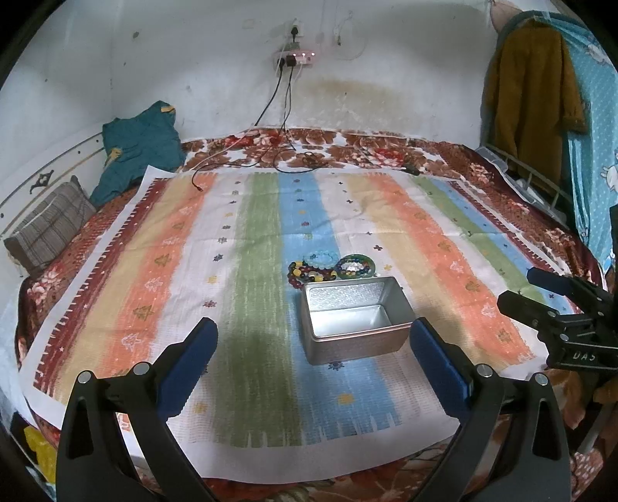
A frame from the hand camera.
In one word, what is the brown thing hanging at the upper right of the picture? Garment
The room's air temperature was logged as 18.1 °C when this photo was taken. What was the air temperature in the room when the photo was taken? The air temperature in the room was 18.1 °C.
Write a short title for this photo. Robot grippers at work in a bedroom
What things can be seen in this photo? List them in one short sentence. There is a metal tin, some beaded bracelets, a striped cloth, a patterned red bedspread, pillows, a brown garment, a blue curtain, a wall socket with cables, and black gripper parts.
Less than 7.2 inches between the lens and the striped cloth at (255, 347)? Write 1 for yes and 0 for no. 0
